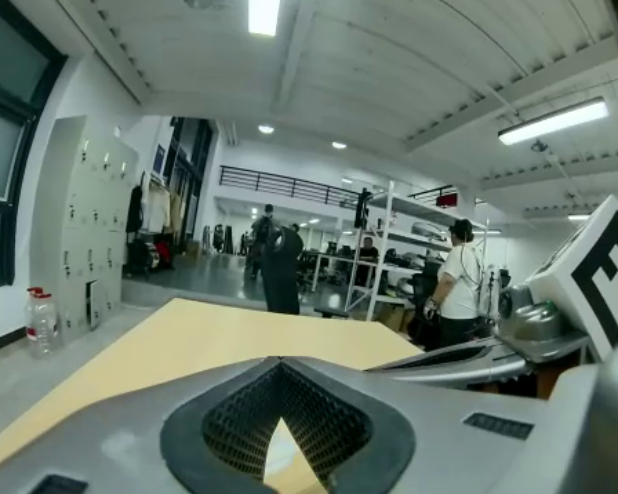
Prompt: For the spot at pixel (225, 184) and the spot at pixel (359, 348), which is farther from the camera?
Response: The spot at pixel (225, 184).

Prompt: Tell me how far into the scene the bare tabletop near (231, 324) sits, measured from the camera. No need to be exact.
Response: Approx. 67 centimetres.

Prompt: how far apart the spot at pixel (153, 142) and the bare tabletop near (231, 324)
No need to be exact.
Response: Approx. 340 centimetres.

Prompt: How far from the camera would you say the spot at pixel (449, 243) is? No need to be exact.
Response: Approx. 255 centimetres.

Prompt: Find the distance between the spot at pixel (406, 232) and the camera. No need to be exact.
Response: Approx. 237 centimetres.

